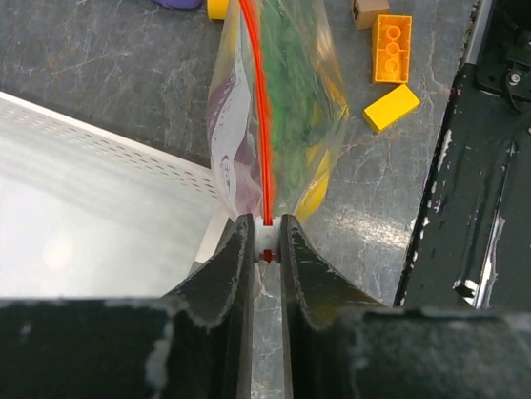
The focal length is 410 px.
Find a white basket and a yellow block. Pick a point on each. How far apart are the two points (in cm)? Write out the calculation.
White basket: pixel (33, 207), depth ≈ 38.5 cm
Yellow block: pixel (395, 105), depth ≈ 39.2 cm
Gap in the image plane ≈ 35.5 cm
Depth gap = 39.2 - 38.5 = 0.7 cm
Distance = √(gap in the image plane² + depth gap²) = √(35.5² + 0.7²) = 35.5 cm
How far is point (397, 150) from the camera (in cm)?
39.3
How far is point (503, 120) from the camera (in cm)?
39.6
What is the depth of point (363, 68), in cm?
41.9
